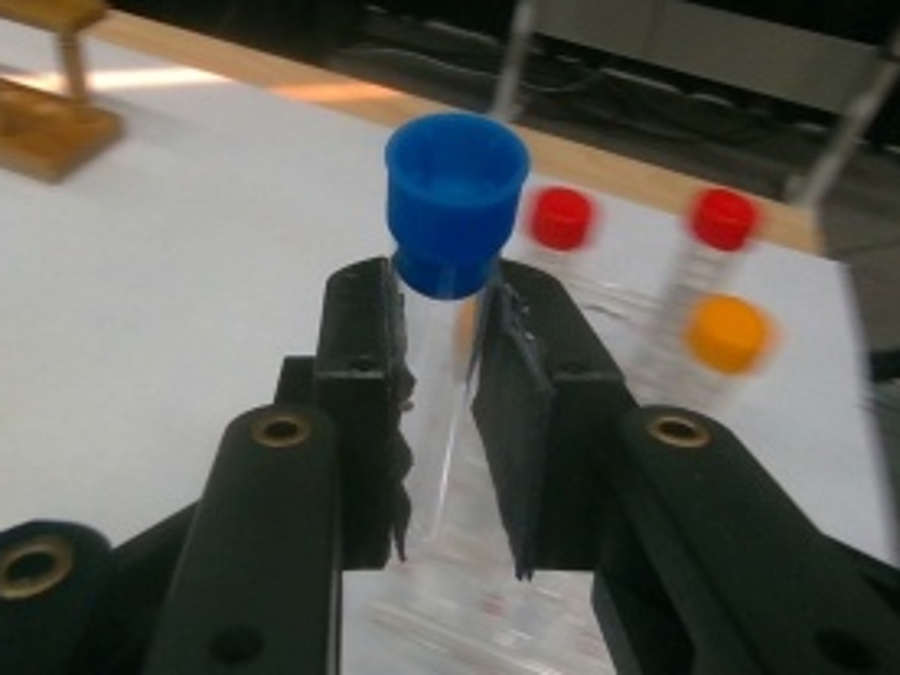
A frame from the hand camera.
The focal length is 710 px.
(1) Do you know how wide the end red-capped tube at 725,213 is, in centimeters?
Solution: 1.8 centimeters
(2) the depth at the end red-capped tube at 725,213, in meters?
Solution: 0.215 meters
